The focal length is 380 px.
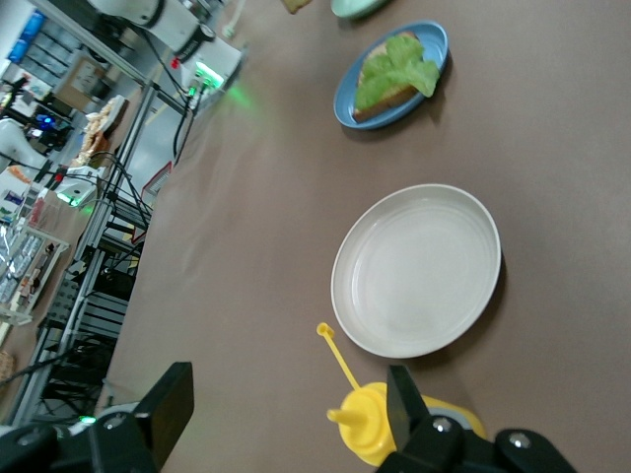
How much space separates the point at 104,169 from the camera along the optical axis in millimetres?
1698

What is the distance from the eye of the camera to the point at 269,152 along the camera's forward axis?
0.773 m

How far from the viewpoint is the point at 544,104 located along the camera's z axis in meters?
0.417

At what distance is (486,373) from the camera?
33.7 cm

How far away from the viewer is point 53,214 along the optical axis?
201.0cm

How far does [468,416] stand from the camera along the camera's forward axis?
0.325 m

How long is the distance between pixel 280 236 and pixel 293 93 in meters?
0.369

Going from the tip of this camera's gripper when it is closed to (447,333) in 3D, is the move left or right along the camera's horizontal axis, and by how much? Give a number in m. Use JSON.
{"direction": "right", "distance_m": 0.134}

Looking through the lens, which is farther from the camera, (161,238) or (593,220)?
(161,238)

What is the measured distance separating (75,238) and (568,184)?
1.680 m

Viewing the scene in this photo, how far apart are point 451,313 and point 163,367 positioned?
532 millimetres

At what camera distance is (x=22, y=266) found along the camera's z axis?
1471 mm

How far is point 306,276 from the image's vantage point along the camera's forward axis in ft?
1.782

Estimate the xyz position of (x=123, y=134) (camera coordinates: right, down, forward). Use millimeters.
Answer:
(-943, -504, 1840)

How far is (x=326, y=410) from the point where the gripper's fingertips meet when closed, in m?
0.295

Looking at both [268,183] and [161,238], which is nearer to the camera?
[268,183]

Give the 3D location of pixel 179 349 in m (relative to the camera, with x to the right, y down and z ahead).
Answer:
(-0.243, 0.196, 0.669)

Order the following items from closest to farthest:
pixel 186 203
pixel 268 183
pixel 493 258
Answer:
pixel 493 258
pixel 268 183
pixel 186 203

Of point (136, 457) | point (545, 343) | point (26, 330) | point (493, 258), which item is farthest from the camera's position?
point (26, 330)

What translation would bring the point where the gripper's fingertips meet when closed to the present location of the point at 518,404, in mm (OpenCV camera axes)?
(176, 78, 148)

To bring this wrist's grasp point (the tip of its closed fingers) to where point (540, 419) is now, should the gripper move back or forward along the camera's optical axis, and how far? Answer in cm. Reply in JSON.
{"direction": "forward", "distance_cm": 13.4}

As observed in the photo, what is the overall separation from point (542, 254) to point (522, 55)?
0.893 ft

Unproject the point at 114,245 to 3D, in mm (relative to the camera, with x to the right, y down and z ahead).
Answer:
(-870, 33, 1624)

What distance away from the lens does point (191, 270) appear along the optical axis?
0.764 m

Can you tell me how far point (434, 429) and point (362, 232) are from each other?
1.266 feet

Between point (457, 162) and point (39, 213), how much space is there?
2434 mm

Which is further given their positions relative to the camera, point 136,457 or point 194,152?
point 194,152
